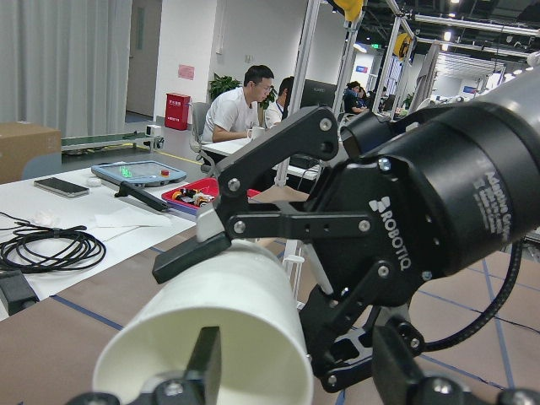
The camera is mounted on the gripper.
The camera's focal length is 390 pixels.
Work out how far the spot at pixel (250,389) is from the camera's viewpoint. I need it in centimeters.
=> From the viewpoint of this photo, the spot at pixel (250,389) is 16.0 centimeters away.
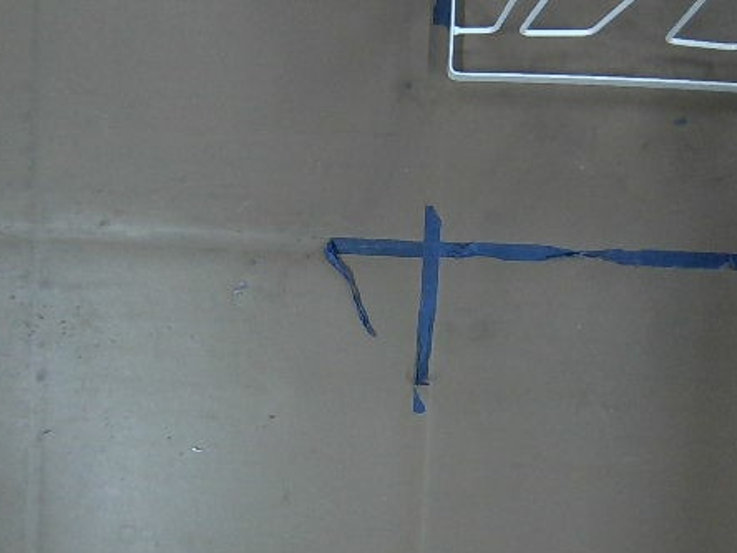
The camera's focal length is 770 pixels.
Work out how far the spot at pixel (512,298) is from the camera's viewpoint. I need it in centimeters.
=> From the viewpoint of this photo, the spot at pixel (512,298) is 48.1 centimeters away.
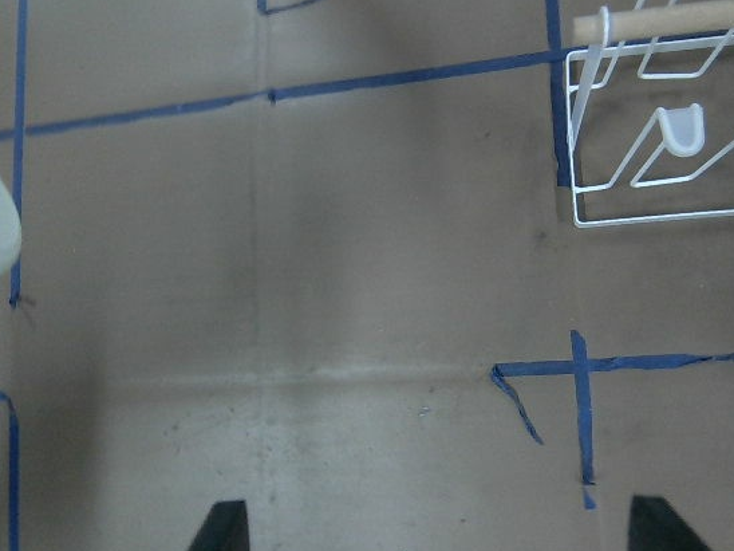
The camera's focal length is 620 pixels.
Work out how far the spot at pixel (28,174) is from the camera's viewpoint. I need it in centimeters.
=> From the viewpoint of this photo, the spot at pixel (28,174) is 61.4 centimeters away.
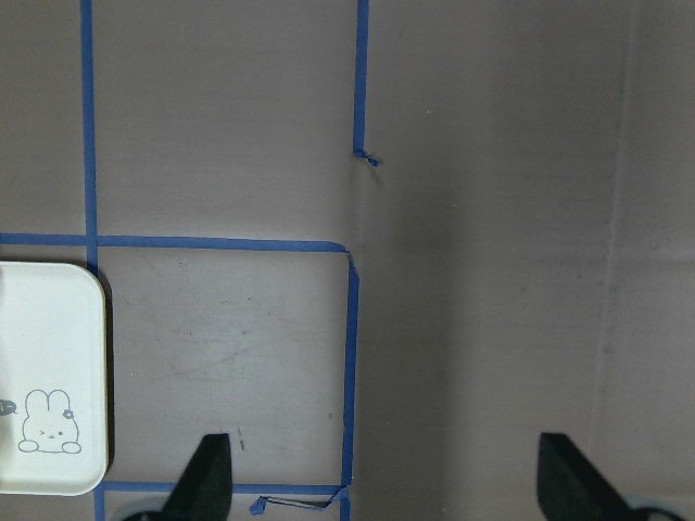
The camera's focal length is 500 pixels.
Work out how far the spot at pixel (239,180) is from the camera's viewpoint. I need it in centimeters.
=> From the viewpoint of this photo, the spot at pixel (239,180) is 45.6 centimeters away.
